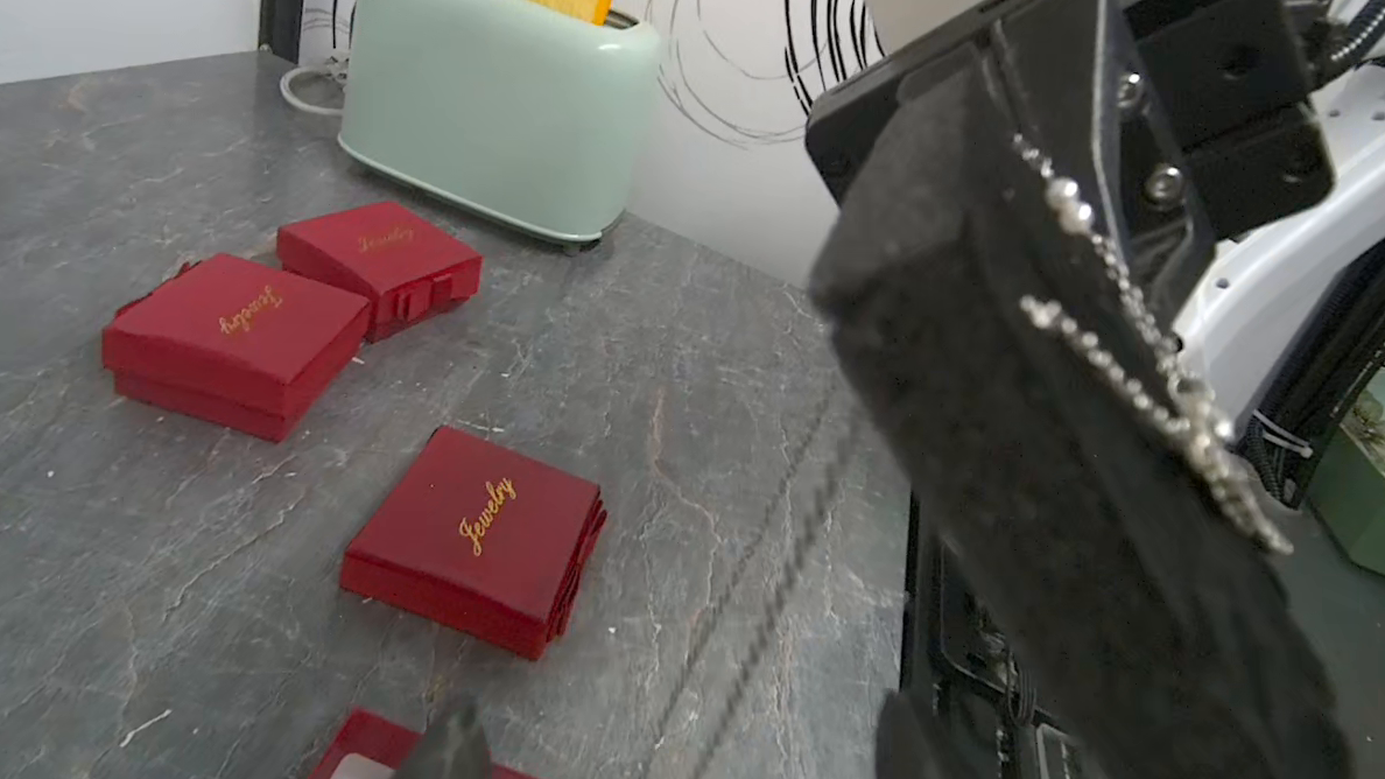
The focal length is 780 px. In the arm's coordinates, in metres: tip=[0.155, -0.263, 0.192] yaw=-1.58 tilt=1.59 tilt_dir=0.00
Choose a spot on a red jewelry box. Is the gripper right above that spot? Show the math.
Red jewelry box: at (473, 547)
Spot straight below the gripper: below the image
Gap right in the image: about -0.039 m
Gap up in the image: about 0.185 m
Image right, in the arm's axes = (cos(yaw), sin(yaw)) = (cos(-1.58), sin(-1.58)) = (-0.009, -1.000)
Image up, in the arm's axes = (-sin(yaw), cos(yaw)) = (1.000, -0.009)
Move = gap right * image right + gap up * image up = -0.039 * (-0.009, -1.000) + 0.185 * (1.000, -0.009) = (0.185, 0.037) m
Target = tip + move = (0.155, -0.263) + (0.185, 0.037) = (0.340, -0.226) m
Length of the move = sqrt(0.185^2 + 0.037^2) = 0.189 m
Lined up (within 0.02 m)? 0.189 >= 0.02, so no
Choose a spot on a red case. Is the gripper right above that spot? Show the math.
Red case: at (373, 737)
Spot straight below the gripper: below the image
Gap right in the image: about -0.052 m
Gap up in the image: about 0.102 m
Image right, in the arm's axes = (cos(yaw), sin(yaw)) = (cos(-1.58), sin(-1.58)) = (-0.009, -1.000)
Image up, in the arm's axes = (-sin(yaw), cos(yaw)) = (1.000, -0.009)
Move = gap right * image right + gap up * image up = -0.052 * (-0.009, -1.000) + 0.102 * (1.000, -0.009) = (0.102, 0.051) m
Target = tip + move = (0.155, -0.263) + (0.102, 0.051) = (0.257, -0.212) m
Length of the move = sqrt(0.102^2 + 0.051^2) = 0.114 m
Lined up (within 0.02 m)? 0.114 >= 0.02, so no
